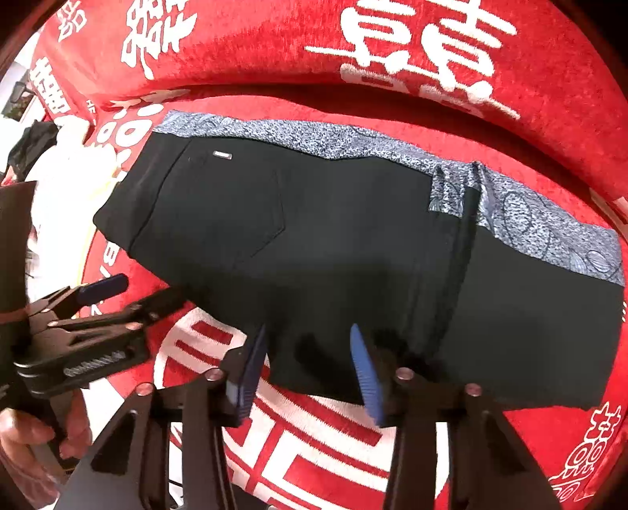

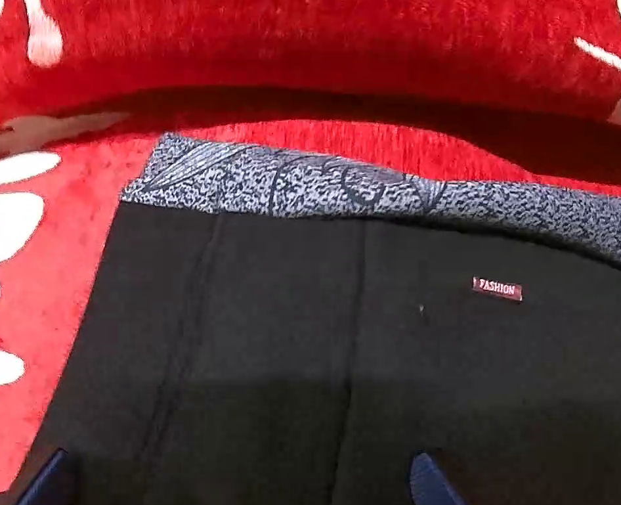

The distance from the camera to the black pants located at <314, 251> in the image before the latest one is 17 cm.
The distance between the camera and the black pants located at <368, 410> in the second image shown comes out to 12 cm.
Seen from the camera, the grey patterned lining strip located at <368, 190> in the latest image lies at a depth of 16 cm.
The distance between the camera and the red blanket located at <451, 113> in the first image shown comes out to 19 cm.
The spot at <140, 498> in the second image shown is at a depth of 10 cm.
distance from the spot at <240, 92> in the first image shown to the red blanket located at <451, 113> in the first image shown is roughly 27 cm
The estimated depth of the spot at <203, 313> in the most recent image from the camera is 14 cm.
